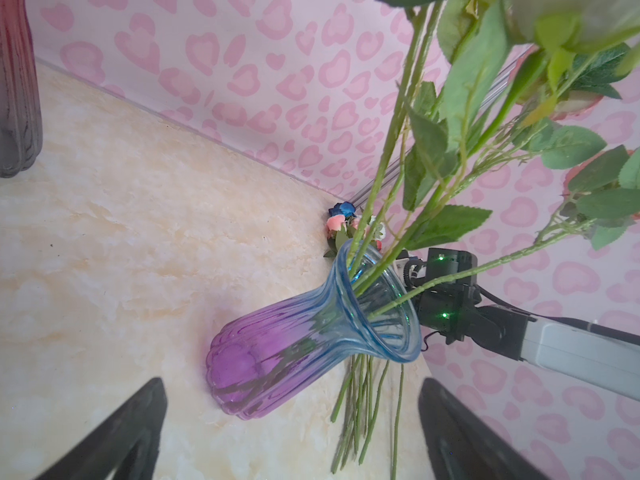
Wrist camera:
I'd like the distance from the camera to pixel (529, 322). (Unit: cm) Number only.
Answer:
37.6
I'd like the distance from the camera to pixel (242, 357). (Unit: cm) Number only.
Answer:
27.0
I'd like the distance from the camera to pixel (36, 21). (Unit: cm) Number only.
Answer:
32.6
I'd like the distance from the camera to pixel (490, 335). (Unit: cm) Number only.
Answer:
39.0
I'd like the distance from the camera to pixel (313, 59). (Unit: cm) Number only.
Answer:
53.3
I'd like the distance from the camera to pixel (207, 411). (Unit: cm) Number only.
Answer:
28.2
